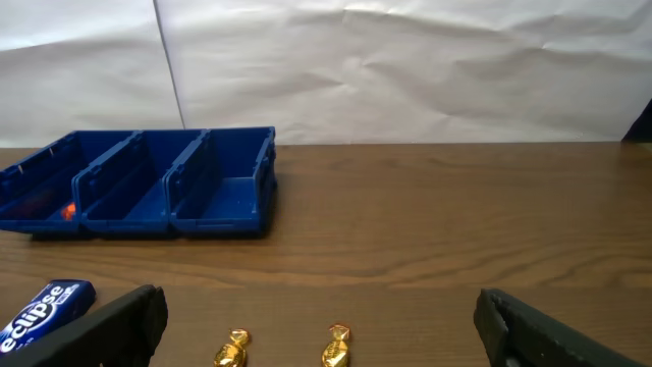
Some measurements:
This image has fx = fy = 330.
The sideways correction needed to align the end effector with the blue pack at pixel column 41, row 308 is 9.4 inches to the left.
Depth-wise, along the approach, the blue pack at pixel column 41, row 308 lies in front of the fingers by 4.6 inches.
